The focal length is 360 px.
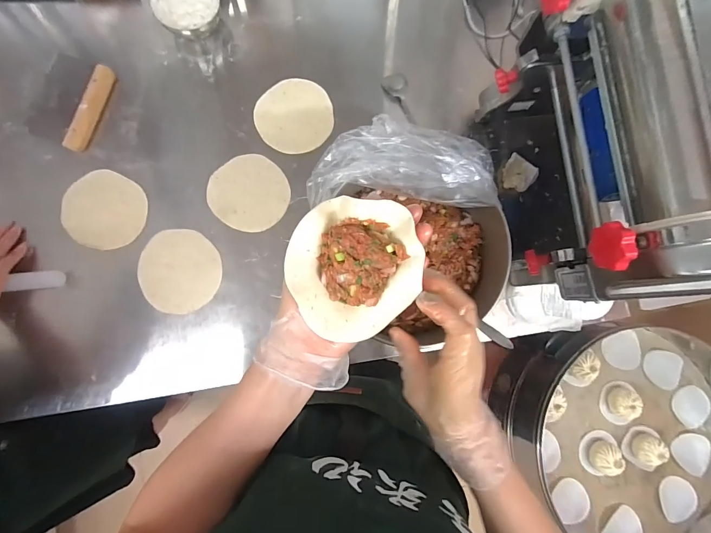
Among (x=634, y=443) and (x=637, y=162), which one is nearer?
(x=637, y=162)

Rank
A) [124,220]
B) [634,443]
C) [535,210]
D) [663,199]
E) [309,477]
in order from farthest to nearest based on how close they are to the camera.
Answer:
[634,443], [535,210], [124,220], [663,199], [309,477]

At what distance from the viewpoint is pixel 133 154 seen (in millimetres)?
634

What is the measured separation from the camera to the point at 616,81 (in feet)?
1.255

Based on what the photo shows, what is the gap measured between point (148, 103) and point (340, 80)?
52.7cm

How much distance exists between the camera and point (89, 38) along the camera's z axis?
84.8 centimetres

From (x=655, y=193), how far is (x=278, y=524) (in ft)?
1.448

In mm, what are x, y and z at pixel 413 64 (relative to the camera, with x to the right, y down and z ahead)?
(159, -554, 999)

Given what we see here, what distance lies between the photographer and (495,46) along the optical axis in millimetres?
726

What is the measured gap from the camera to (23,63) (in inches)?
31.29

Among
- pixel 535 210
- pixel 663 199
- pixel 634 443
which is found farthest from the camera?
pixel 634 443

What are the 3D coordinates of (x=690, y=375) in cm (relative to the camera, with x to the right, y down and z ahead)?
(77.9, 25.3, 84.8)

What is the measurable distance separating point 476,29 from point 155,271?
28.20 inches

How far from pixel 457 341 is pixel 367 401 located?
0.250 meters

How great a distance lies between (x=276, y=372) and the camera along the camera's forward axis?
1.006 feet

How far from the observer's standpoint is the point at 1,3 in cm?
70.4

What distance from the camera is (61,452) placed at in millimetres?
637

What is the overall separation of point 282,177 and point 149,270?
0.871ft

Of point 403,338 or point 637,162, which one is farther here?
point 637,162

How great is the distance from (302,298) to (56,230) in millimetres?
544

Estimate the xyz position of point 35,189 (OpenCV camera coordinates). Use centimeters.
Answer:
(-51.5, -12.3, 58.5)

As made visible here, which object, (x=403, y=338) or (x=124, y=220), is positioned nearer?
(x=403, y=338)

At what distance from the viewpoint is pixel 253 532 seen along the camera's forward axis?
24.2 centimetres
